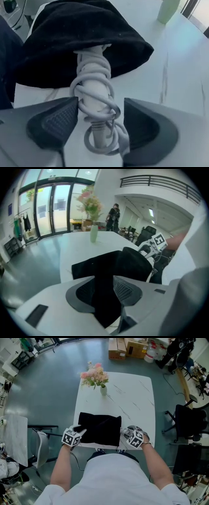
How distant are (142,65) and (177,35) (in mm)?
214

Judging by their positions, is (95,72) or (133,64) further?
(133,64)

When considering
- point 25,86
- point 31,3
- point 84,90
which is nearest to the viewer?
point 84,90

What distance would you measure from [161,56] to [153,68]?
0.156ft

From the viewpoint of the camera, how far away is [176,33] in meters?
0.236

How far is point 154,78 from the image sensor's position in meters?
0.174

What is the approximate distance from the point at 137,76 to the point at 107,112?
0.104 meters

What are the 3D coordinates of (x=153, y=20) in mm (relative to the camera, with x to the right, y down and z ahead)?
(183, -216, 252)

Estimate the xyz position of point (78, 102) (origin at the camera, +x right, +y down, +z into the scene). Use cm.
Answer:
(-2.8, 2.2, 10.1)

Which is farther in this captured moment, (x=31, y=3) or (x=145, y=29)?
(x=31, y=3)

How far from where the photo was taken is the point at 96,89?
98mm

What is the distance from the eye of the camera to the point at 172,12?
0.198 metres

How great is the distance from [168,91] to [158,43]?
135 mm

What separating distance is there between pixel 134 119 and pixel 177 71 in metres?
0.185

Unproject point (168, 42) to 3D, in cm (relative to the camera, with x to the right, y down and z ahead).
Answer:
(18.9, -10.6, 21.6)

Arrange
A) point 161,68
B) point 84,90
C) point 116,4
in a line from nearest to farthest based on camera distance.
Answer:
point 84,90 → point 161,68 → point 116,4

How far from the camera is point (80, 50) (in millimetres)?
103

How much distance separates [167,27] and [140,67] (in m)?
0.230

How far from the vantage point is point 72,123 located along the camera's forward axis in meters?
0.094

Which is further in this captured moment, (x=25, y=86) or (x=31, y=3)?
(x=31, y=3)

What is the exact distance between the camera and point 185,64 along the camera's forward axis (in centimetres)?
19.3

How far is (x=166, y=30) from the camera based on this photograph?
23.7cm

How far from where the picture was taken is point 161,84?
171 millimetres
